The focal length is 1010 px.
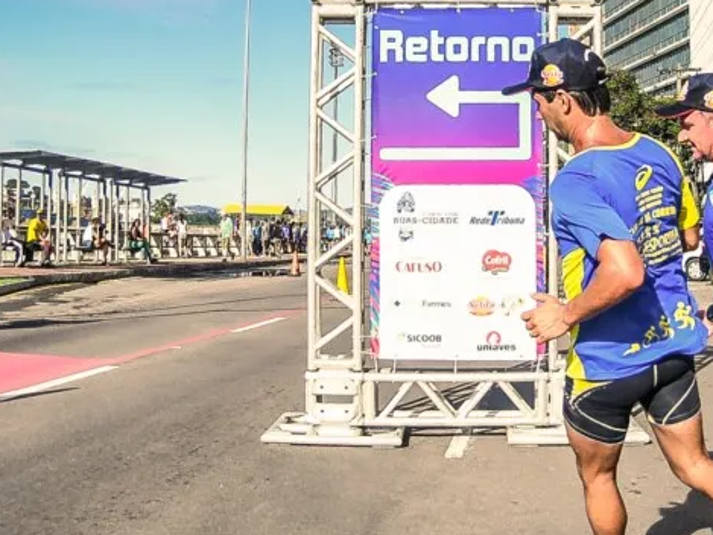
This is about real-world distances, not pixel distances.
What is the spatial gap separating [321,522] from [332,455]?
161 centimetres

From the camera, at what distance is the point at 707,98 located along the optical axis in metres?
3.96

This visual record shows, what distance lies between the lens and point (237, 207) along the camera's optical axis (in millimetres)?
59841

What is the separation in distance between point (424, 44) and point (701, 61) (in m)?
74.6

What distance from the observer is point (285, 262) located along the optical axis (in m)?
51.6

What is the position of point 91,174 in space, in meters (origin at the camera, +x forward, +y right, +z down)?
(32.91, -8.27, -2.97)

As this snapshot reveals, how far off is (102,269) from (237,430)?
980 inches

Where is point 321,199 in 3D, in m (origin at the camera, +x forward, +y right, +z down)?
(7.07, -0.23, -0.47)

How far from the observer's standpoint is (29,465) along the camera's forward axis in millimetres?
6081

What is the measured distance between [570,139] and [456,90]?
123 inches

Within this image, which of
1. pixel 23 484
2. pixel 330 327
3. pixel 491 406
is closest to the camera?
pixel 23 484

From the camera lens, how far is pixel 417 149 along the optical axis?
675 cm

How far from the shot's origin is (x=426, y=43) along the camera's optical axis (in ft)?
22.3

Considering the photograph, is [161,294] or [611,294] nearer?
[611,294]

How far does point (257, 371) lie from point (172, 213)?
43643 millimetres

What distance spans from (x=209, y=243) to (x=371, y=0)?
5413 cm

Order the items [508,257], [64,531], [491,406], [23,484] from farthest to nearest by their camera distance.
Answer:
1. [491,406]
2. [508,257]
3. [23,484]
4. [64,531]

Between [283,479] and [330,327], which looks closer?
[283,479]

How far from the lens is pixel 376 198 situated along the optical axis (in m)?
6.80

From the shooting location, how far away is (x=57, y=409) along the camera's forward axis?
798 centimetres

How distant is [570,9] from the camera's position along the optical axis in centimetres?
681

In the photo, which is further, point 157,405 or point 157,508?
point 157,405

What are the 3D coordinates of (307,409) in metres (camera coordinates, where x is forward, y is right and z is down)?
(7.24, -0.33, 1.00)
